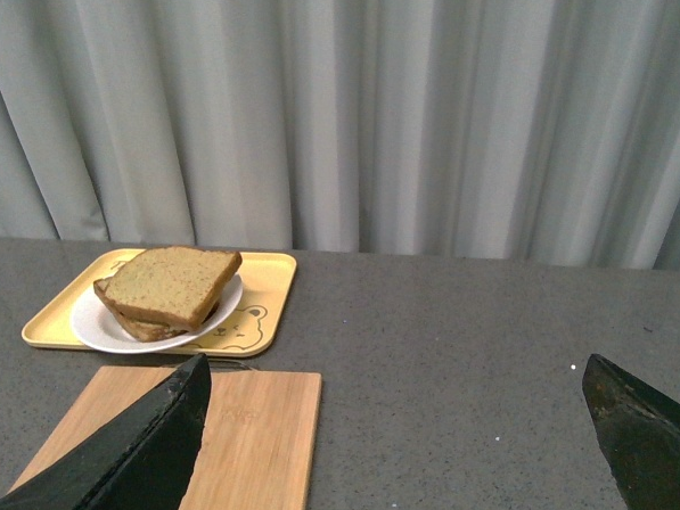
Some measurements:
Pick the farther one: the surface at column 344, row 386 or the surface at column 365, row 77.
the surface at column 365, row 77

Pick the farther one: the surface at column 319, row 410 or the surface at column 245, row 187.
the surface at column 245, row 187

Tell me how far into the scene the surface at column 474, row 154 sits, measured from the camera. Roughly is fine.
66 cm

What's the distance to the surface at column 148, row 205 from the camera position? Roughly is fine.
71 cm

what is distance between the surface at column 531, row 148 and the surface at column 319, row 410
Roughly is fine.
46 cm

